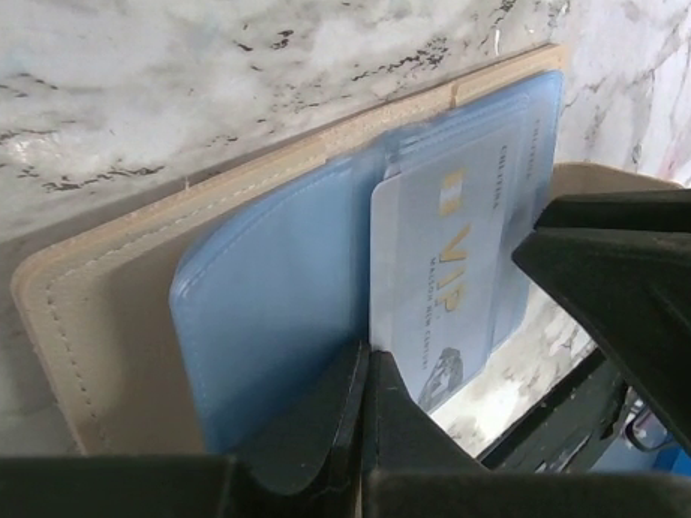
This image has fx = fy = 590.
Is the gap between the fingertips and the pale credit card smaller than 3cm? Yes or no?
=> no
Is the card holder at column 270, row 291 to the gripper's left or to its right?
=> left
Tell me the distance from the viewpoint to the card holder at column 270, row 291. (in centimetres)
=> 11
